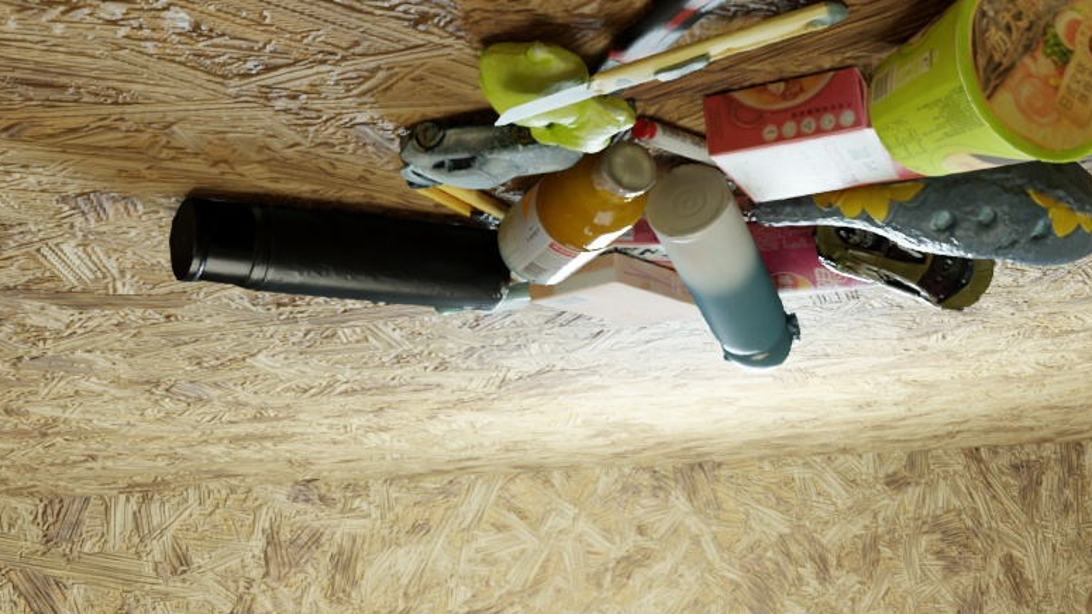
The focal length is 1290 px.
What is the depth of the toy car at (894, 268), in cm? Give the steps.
Edges: (814, 241), (991, 282)
Physical span across the view ≈ 14.6 cm
Span in the image = √((991 − 814)² + (282 − 241)²) = 182 px
Distance = focal length × physical span ÷ span in the image = 1290 × 14.6 ÷ 182 = 103.5 cm
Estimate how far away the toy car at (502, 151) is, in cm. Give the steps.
Edges: (399, 151), (580, 158)
Physical span across the view ≈ 11.5 cm
Span in the image = √((580 − 399)² + (158 − 151)²) = 181 px
Distance = focal length × physical span ÷ span in the image = 1290 × 11.5 ÷ 181 = 82.0 cm
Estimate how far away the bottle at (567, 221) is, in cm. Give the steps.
Edges: (504, 263), (651, 155)
Physical span across the view ≈ 13.0 cm
Span in the image = √((651 − 504)² + (263 − 155)²) = 182 px
Distance = focal length × physical span ÷ span in the image = 1290 × 13.0 ÷ 182 = 92.1 cm
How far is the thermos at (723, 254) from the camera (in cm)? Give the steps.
Edges: (671, 169), (771, 367)
Physical span across the view ≈ 17.1 cm
Span in the image = √((771 − 671)² + (367 − 169)²) = 222 px
Distance = focal length × physical span ÷ span in the image = 1290 × 17.1 ÷ 222 = 99.4 cm
